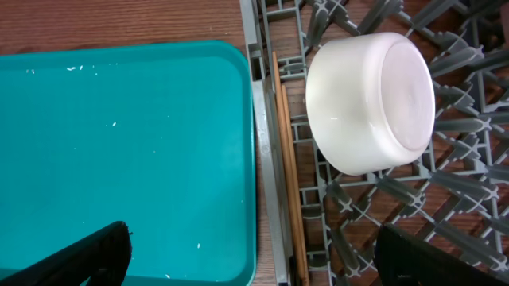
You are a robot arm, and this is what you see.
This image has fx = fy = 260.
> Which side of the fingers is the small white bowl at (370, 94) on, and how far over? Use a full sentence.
Laterally, the small white bowl at (370, 94) lies away from the gripper tips by 7.6 cm to the right.
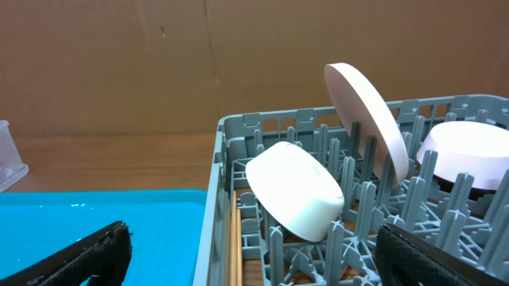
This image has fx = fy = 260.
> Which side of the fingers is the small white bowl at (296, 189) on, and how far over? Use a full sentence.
Laterally, the small white bowl at (296, 189) lies away from the gripper tips by 4.0 cm to the right.
